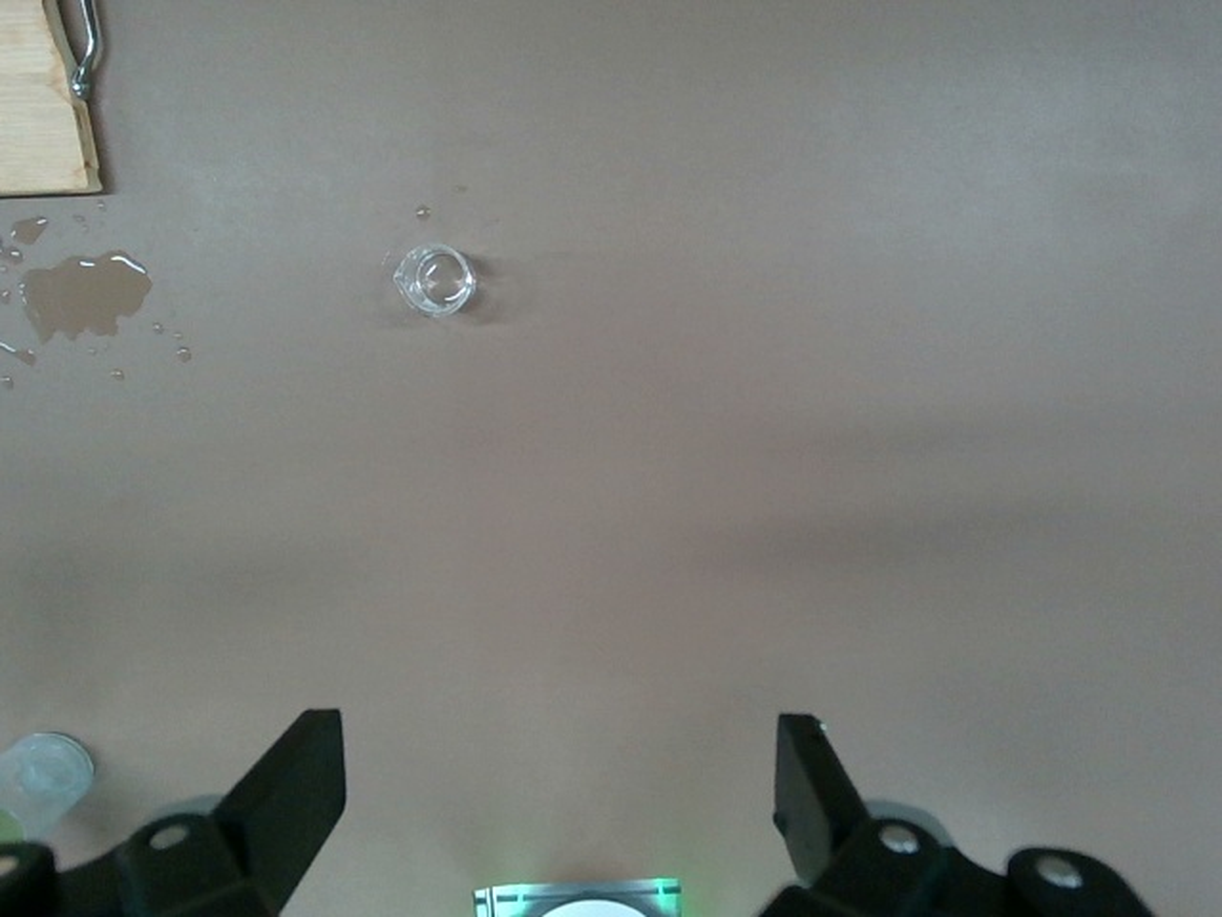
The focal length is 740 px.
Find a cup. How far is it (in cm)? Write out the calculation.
Position in the image: (48, 765)
Opposite edges: (46, 734), (46, 833)
Size in pixels = 833 - 734 = 99 px
Actual size ≈ 8.0 cm
Depth = focal length · actual size / size in pixels = 740 · 8.0 / 99 = 59.8 cm
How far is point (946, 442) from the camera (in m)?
0.606
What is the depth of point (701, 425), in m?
0.594
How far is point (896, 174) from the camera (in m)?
0.551
